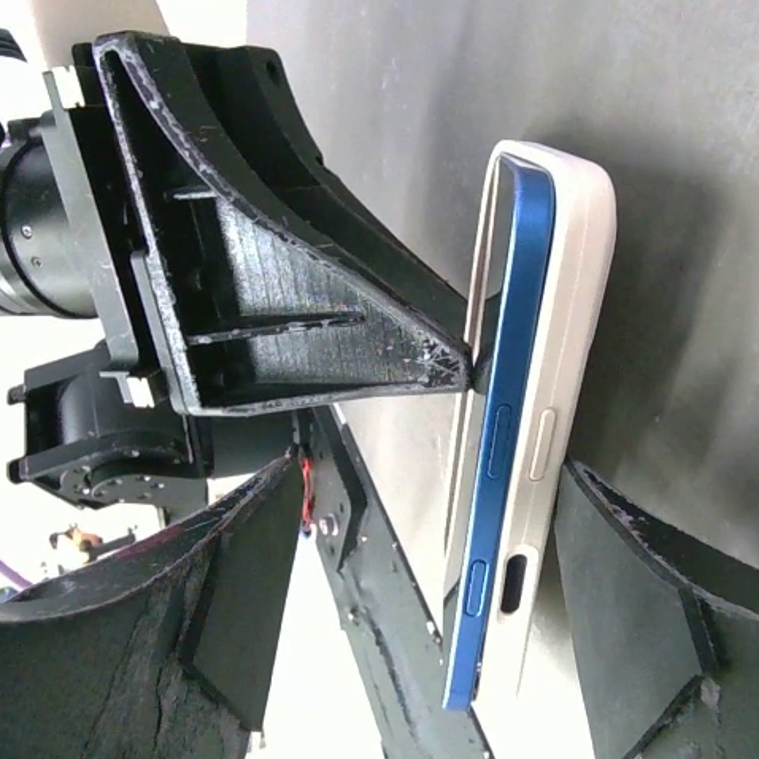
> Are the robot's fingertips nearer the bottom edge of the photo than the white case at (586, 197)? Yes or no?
Yes.
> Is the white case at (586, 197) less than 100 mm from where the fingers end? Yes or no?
Yes.
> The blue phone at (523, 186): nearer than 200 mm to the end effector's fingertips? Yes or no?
Yes.
